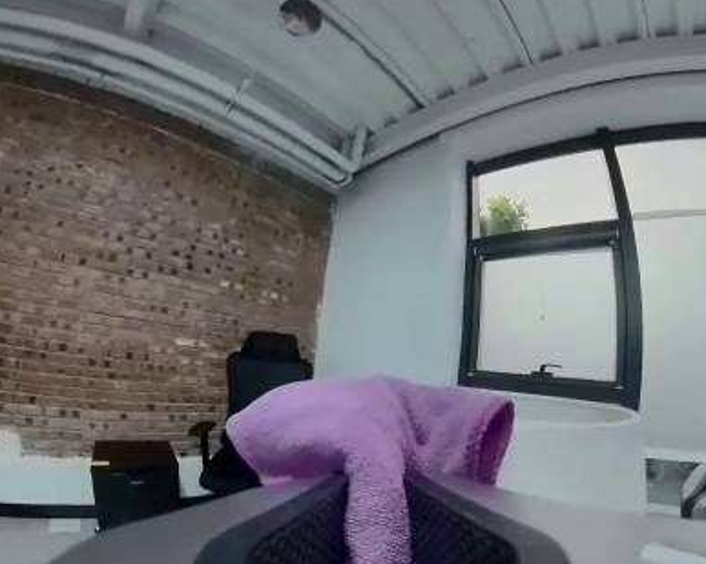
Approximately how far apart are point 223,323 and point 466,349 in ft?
5.056

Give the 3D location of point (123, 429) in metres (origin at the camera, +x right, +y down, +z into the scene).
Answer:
(-1.323, 0.762, 1.158)

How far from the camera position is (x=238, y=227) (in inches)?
73.22

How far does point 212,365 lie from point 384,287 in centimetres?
122.8

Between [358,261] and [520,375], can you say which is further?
[358,261]

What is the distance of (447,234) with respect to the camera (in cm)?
158.9

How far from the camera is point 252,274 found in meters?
1.890

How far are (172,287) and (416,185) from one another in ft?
5.570

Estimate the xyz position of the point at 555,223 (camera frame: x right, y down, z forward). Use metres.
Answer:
(1.172, -0.389, 1.404)

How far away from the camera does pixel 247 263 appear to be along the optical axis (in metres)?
1.872

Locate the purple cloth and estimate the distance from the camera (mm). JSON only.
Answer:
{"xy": [376, 437], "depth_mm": 94}

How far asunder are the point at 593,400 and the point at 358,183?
2276 millimetres

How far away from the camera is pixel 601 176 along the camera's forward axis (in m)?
1.260

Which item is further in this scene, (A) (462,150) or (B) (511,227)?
(A) (462,150)

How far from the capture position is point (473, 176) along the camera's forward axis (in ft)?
6.126

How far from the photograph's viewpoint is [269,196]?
2.057 meters

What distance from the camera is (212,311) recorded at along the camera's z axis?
5.450 ft

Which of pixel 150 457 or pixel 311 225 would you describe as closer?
pixel 150 457
